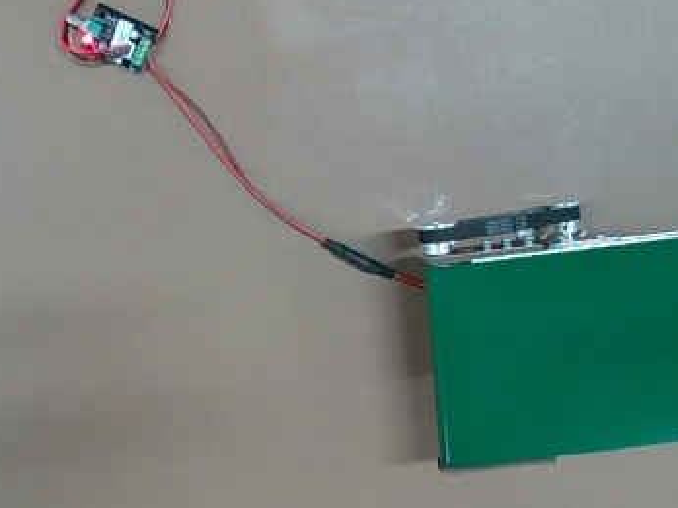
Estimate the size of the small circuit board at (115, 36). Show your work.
True size ≈ 5.1 cm
Edge pixels: (86, 22), (148, 53)
Size in the image = √((148 - 86)² + (53 - 22)²) = 69 px
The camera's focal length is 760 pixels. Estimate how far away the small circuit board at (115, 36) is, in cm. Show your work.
Depth = focal length · true size / size in the image = 760 · 5.1 / 69 = 56.2 cm
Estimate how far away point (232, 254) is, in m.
0.589
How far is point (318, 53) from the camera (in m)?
0.563
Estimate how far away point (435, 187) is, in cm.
57.7
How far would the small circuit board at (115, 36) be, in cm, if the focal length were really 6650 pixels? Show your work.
Depth = focal length · true size / size in the image = 6650 · 5.1 / 69 = 491.5 cm
